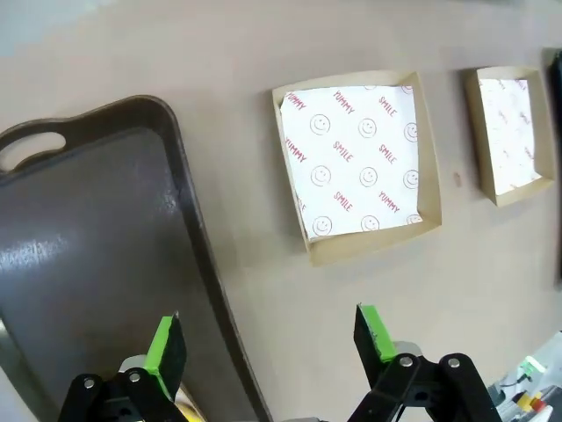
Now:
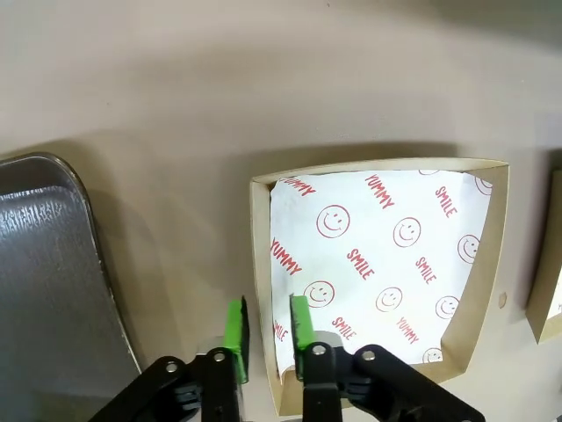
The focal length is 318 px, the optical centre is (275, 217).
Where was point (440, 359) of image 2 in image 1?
[420, 220]
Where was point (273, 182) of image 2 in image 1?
[281, 100]
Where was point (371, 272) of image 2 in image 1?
[351, 156]
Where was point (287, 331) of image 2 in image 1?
[305, 206]
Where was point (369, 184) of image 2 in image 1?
[336, 98]
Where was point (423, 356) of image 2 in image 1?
[407, 220]
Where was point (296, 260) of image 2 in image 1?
[302, 152]
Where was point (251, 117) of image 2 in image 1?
[261, 70]
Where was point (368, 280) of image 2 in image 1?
[350, 162]
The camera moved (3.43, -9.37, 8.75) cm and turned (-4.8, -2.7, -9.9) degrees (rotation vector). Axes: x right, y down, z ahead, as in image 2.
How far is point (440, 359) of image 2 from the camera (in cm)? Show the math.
Same point in image 1: (420, 220)
Lens distortion: too large to triangulate
Depth ≈ 18.7 cm
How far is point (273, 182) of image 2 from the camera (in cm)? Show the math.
Same point in image 1: (281, 100)
Lens distortion: small
Corrected for the turn = (281, 100) rotated by (4.8, 2.7, 9.9) degrees = (320, 73)
Parallax in y = 73 − 182 = -109 px
Pixels from centre = 73 − 217 = -144 px
Depth = (focal length × move down − pixels from centre × move ahead) / parallax = (318 × (-9.37) − (-144) × 8.75) / (-109) = (-2979.66 − (-1260)) / (-109) = -1719.66 / (-109) = 15.8 cm
